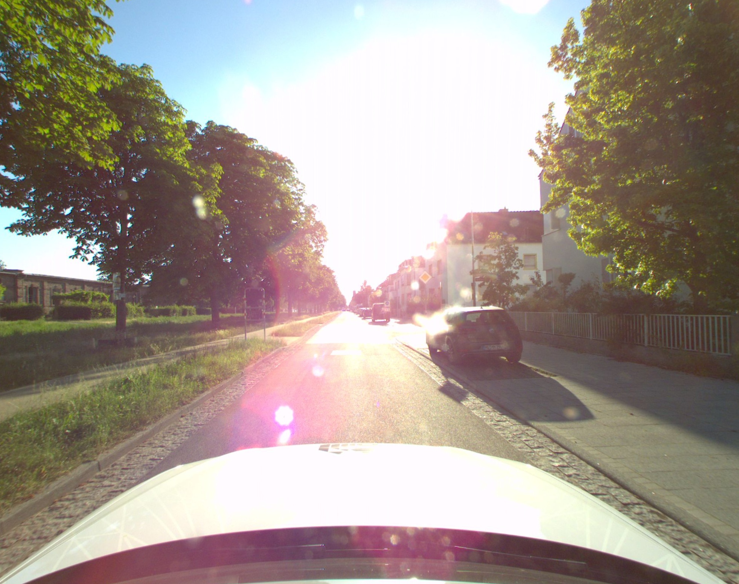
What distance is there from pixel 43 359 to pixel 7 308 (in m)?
49.6

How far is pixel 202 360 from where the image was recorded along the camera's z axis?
8246 millimetres

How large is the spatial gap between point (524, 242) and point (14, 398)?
38.4 m

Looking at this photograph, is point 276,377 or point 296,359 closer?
point 276,377

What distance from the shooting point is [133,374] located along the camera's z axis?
6599 millimetres

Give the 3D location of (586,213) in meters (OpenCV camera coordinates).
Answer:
(4.93, -1.75, 8.82)

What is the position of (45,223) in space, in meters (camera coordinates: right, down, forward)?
(-11.02, -2.31, 11.70)

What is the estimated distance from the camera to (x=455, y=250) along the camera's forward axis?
3672 centimetres

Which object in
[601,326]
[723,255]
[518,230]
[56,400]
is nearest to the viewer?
[56,400]

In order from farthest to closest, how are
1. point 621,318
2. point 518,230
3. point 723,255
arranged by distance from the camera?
point 518,230 → point 621,318 → point 723,255

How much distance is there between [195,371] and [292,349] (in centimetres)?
586

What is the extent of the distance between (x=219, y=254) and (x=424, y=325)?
17.6m

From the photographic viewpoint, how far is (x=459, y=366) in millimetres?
9058

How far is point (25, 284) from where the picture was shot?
4892 centimetres

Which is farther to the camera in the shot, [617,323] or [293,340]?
[293,340]

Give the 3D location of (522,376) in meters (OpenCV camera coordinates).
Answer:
(3.11, 1.72, 7.69)

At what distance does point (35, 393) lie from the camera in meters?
5.35

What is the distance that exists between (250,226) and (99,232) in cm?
732

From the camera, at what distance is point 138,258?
12.8 m

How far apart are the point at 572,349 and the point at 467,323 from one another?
170 inches

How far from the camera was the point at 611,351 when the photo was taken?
9852 millimetres

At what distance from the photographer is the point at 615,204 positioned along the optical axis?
26.6ft

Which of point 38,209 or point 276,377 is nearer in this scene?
point 276,377
